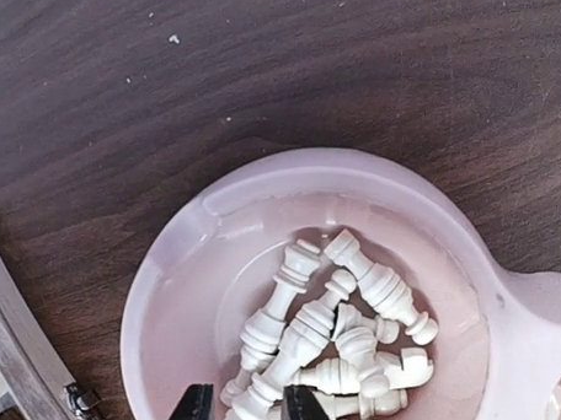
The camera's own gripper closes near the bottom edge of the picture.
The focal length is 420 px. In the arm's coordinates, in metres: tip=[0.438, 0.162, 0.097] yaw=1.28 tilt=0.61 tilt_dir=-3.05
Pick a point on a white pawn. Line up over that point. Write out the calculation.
White pawn: at (261, 335)
Where the gripper would land: (291, 341)
Offset right in the picture ≈ -0.012 m
Offset up in the picture ≈ 0.002 m
Picture right, in the arm's axes = (cos(yaw), sin(yaw)) = (cos(1.28), sin(1.28)) = (0.287, 0.958)
Picture up, in the arm's axes = (-sin(yaw), cos(yaw)) = (-0.958, 0.287)
Move = offset right * picture right + offset up * picture up = -0.012 * (0.287, 0.958) + 0.002 * (-0.958, 0.287) = (-0.005, -0.011) m
Target = tip + move = (0.438, 0.162) + (-0.005, -0.011) = (0.433, 0.151) m
Distance to move = sqrt((-0.005)^2 + (-0.011)^2) = 0.012 m
Lined up to begin with (within 0.02 m)? 0.012 < 0.02, so yes
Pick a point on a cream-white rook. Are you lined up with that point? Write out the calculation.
Cream-white rook: at (386, 292)
Where the gripper would land: (291, 341)
Offset right in the picture ≈ 0.038 m
Offset up in the picture ≈ 0.019 m
Picture right, in the arm's axes = (cos(yaw), sin(yaw)) = (cos(1.28), sin(1.28)) = (0.287, 0.958)
Picture up, in the arm's axes = (-sin(yaw), cos(yaw)) = (-0.958, 0.287)
Move = offset right * picture right + offset up * picture up = 0.038 * (0.287, 0.958) + 0.019 * (-0.958, 0.287) = (-0.007, 0.042) m
Target = tip + move = (0.438, 0.162) + (-0.007, 0.042) = (0.431, 0.204) m
Distance to move = sqrt((-0.007)^2 + 0.042^2) = 0.043 m
Lined up (within 0.02 m)? 0.043 >= 0.02, so no
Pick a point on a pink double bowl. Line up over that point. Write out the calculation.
Pink double bowl: at (523, 400)
Where the gripper would land: (291, 341)
Offset right in the picture ≈ 0.085 m
Offset up in the picture ≈ -0.019 m
Picture right, in the arm's axes = (cos(yaw), sin(yaw)) = (cos(1.28), sin(1.28)) = (0.287, 0.958)
Picture up, in the arm's axes = (-sin(yaw), cos(yaw)) = (-0.958, 0.287)
Move = offset right * picture right + offset up * picture up = 0.085 * (0.287, 0.958) + (-0.019) * (-0.958, 0.287) = (0.043, 0.076) m
Target = tip + move = (0.438, 0.162) + (0.043, 0.076) = (0.481, 0.238) m
Distance to move = sqrt(0.043^2 + 0.076^2) = 0.087 m
Lined up to begin with (within 0.02 m)? 0.087 >= 0.02, so no
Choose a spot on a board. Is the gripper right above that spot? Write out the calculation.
Board: at (4, 339)
Where the gripper would land: (291, 341)
Offset right in the picture ≈ -0.148 m
Offset up in the picture ≈ -0.013 m
Picture right, in the arm's axes = (cos(yaw), sin(yaw)) = (cos(1.28), sin(1.28)) = (0.287, 0.958)
Picture up, in the arm's axes = (-sin(yaw), cos(yaw)) = (-0.958, 0.287)
Move = offset right * picture right + offset up * picture up = -0.148 * (0.287, 0.958) + (-0.013) * (-0.958, 0.287) = (-0.030, -0.146) m
Target = tip + move = (0.438, 0.162) + (-0.030, -0.146) = (0.408, 0.016) m
Distance to move = sqrt((-0.030)^2 + (-0.146)^2) = 0.149 m
Lined up (within 0.02 m)? 0.149 >= 0.02, so no
